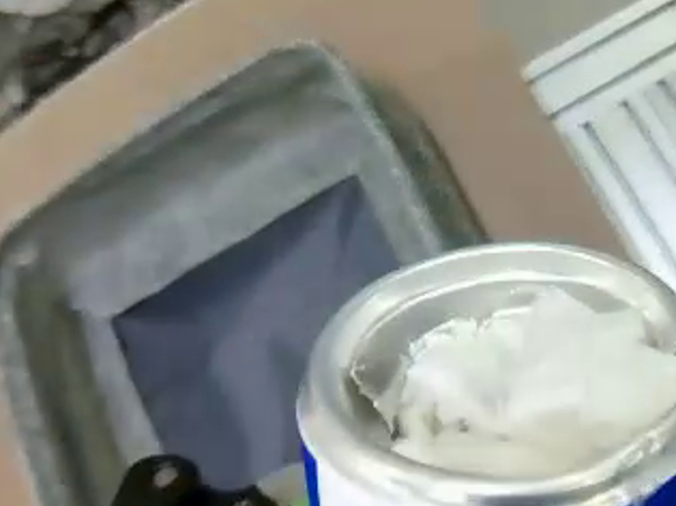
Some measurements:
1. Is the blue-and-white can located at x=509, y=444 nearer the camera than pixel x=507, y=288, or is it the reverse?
the blue-and-white can located at x=509, y=444
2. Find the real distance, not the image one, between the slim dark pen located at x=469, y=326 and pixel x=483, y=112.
slim dark pen not visible
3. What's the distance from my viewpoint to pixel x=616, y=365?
9.8 centimeters
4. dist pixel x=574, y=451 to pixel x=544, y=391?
1.1 centimeters
